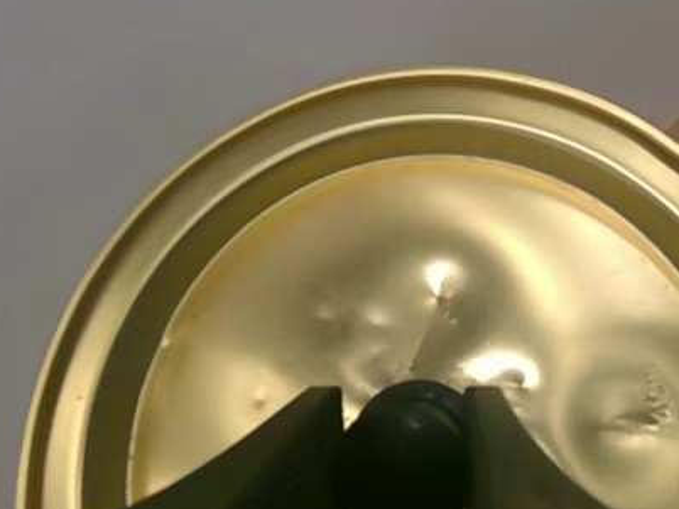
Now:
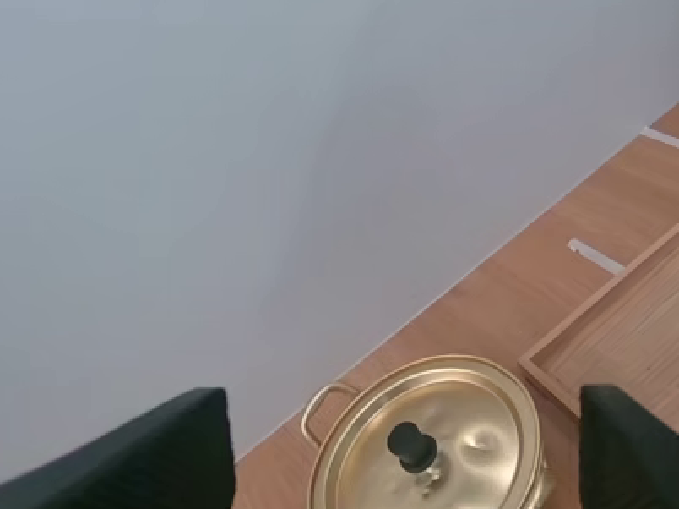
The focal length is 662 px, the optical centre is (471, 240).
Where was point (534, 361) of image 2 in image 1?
out of view
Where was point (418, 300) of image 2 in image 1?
hidden
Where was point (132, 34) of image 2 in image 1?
hidden
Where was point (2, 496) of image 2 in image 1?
on the gripper
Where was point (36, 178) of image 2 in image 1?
hidden
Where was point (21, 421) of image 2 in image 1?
out of view
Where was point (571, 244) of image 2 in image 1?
out of view
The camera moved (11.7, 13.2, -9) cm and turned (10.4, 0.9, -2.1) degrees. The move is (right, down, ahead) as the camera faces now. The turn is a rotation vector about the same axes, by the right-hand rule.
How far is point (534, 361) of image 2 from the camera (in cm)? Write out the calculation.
Match in image 1: out of view, so can't triangulate
Depth by eye ≈ 53.7 cm
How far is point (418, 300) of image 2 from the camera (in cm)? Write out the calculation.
Match in image 1: hidden, so can't triangulate
Depth by eye ≈ 65.2 cm
